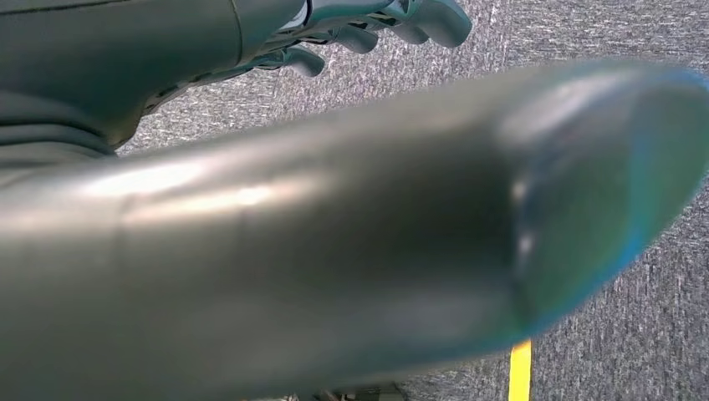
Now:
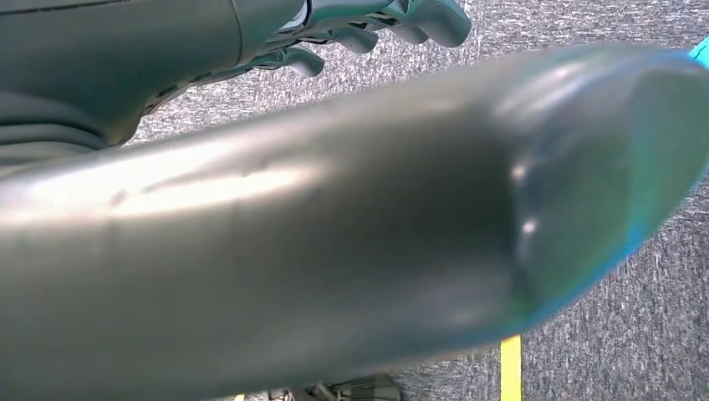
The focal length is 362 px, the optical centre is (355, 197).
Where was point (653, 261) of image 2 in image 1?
[675, 283]
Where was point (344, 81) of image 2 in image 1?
[364, 81]
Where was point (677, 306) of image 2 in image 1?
[699, 332]
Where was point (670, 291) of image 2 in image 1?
[691, 316]
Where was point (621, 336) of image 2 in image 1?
[637, 359]
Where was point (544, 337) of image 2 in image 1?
[556, 355]
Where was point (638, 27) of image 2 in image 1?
[673, 39]
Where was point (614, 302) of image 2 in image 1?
[631, 324]
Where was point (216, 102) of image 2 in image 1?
[235, 95]
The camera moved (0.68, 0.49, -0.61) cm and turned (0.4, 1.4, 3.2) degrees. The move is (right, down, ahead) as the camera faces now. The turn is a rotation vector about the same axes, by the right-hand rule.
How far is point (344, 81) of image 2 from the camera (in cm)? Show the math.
Match in image 1: (364, 81)
Lens distortion: small
With the camera's turn undone = (364, 81) rotated by (-0.4, -1.4, -3.2) degrees = (349, 84)
Parallax in x = 349 − 344 = 5 px, too small to triangulate
Depth by eye ≈ 43.1 cm
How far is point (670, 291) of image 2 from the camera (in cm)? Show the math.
Match in image 1: (691, 316)
Lens distortion: small
With the camera's turn undone = (691, 316) rotated by (-0.4, -1.4, -3.2) degrees = (682, 298)
Parallax in x = 682 − 670 = 12 px
Pixels from centre = 682 − 355 = 327 px
Depth = (focal length × move right − pixels from centre × move ahead) ÷ parallax = (362 × 0.68 − 327 × (-0.61)) ÷ 12 = (246.16 − (-199.47)) ÷ 12 = 445.63 ÷ 12 = 37.1 cm
